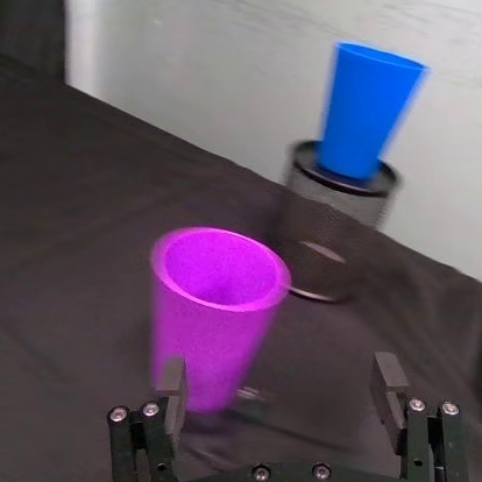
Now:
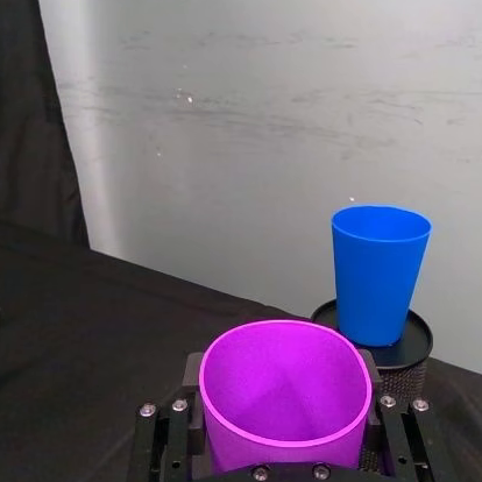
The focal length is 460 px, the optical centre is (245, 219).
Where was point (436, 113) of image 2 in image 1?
[444, 30]
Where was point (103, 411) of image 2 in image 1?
[73, 205]
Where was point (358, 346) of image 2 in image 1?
[333, 174]
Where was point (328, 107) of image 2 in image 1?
[342, 4]
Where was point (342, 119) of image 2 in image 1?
[352, 19]
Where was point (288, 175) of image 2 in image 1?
[284, 68]
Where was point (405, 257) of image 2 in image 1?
[400, 85]
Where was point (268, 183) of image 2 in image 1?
[263, 73]
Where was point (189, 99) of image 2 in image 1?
out of view
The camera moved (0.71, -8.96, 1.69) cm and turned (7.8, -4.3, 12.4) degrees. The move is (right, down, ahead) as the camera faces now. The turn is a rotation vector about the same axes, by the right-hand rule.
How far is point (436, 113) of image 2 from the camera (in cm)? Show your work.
Same point in image 1: (444, 30)
Lens distortion: small
Corrected for the turn = (444, 30) rotated by (-7.8, 4.3, -12.4) degrees = (436, 54)
Parallax in y = 54 - 113 = -59 px
Pixels from centre = 54 - 219 = -165 px
Depth = (focal length · move down - pixels from centre · move ahead) / parallax = (460 · (-8.96) - (-165) · 1.69) / (-59) = (-4121.6 - (-278.85)) / (-59) = -3842.75 / (-59) = 65.1 cm
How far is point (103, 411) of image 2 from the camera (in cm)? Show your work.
Same point in image 1: (73, 205)
Lens distortion: small
Corrected for the turn = (73, 205) rotated by (-7.8, 4.3, -12.4) degrees = (117, 300)
Parallax in y = 300 - 411 = -111 px
Pixels from centre = 300 - 219 = 81 px
Depth = (focal length · move down - pixels from centre · move ahead) / parallax = (460 · (-8.96) - 81 · 1.69) / (-111) = (-4121.6 - 136.89) / (-111) = -4258.49 / (-111) = 38.4 cm
